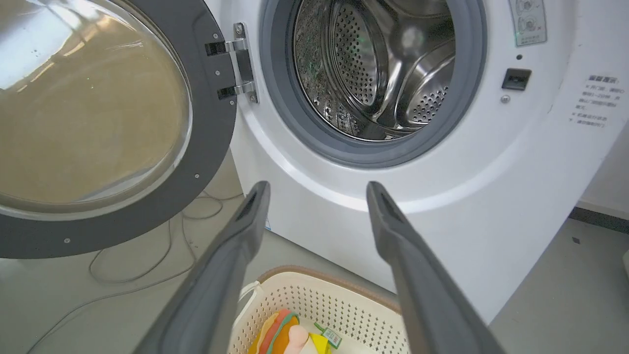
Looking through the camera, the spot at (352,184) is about 17.8in away.
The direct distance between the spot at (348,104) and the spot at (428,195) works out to 17.9in.
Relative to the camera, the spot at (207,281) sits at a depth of 2.6in.
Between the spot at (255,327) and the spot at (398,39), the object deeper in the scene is the spot at (398,39).
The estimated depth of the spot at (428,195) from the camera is 14.7in.
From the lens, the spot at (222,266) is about 2.7in away.
